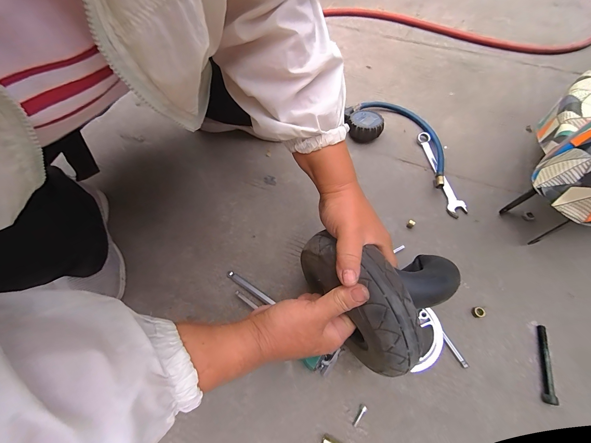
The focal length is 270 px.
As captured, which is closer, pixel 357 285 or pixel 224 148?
pixel 357 285

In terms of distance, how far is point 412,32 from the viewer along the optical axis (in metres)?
0.729

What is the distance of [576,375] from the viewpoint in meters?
0.365

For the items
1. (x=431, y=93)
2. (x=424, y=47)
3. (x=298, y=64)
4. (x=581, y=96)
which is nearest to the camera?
(x=298, y=64)

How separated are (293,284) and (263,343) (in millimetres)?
197

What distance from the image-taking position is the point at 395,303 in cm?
24.6

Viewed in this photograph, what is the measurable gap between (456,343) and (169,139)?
0.655 m

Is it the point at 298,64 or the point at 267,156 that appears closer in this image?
the point at 298,64

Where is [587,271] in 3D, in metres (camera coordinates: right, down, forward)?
(0.470, 0.081, 0.433)

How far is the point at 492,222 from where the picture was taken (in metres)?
0.474

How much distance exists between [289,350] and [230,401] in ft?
0.648

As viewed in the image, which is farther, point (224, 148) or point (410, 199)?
point (224, 148)

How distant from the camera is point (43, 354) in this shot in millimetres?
159

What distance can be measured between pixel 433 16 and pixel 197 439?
1086 millimetres

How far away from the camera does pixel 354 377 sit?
1.233 feet

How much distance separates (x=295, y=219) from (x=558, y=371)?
1.434 ft

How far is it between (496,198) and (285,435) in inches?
20.37

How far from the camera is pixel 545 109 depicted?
1.915ft

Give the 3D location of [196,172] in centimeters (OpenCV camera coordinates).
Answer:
(-20.2, -10.0, 54.6)

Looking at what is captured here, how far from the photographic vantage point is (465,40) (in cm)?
71.4

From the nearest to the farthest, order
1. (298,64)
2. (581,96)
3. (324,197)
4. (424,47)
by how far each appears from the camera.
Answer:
(298,64) → (324,197) → (581,96) → (424,47)

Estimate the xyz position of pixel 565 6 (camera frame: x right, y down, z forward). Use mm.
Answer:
(767, -611, 764)

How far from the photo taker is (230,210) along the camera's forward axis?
1.646 feet
